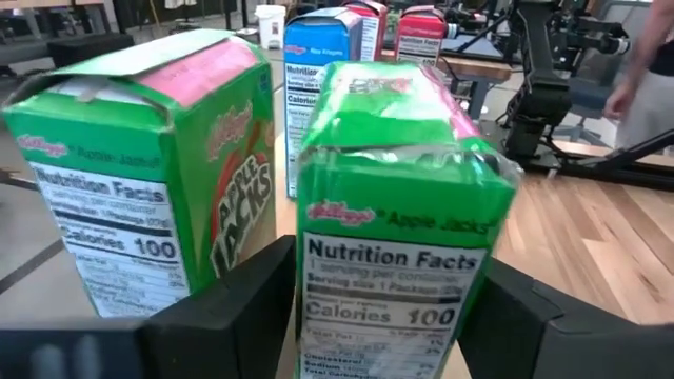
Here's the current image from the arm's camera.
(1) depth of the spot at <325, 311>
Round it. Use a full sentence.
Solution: From where the picture was taken, the spot at <325, 311> is about 0.08 m away.
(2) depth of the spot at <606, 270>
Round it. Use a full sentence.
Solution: From where the picture was taken, the spot at <606, 270> is about 0.43 m away.
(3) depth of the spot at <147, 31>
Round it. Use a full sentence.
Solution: From where the picture was taken, the spot at <147, 31> is about 4.49 m away.
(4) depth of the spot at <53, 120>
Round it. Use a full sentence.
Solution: From where the picture was taken, the spot at <53, 120> is about 0.07 m away.
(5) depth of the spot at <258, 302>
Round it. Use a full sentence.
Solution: From where the picture was taken, the spot at <258, 302> is about 0.07 m away.
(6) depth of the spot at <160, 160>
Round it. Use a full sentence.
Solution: From where the picture was taken, the spot at <160, 160> is about 0.07 m away.
